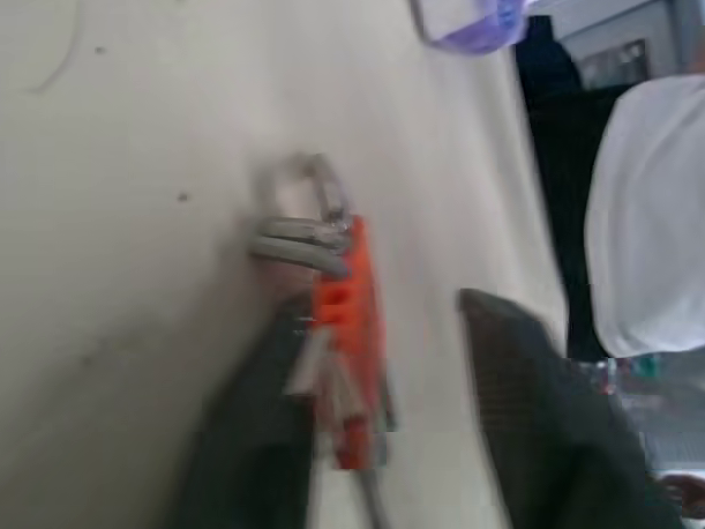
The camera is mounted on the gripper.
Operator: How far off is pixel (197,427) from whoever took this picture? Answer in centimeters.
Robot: It's about 6.9 cm away.
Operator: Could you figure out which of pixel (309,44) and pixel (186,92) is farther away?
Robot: My answer is pixel (309,44).
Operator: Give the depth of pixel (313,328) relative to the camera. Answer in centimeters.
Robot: Close to 8.3 cm.
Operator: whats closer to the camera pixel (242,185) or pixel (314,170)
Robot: Pixel (242,185) is nearer the lens.
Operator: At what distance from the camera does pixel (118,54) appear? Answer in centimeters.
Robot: I'd estimate 7.1 cm.
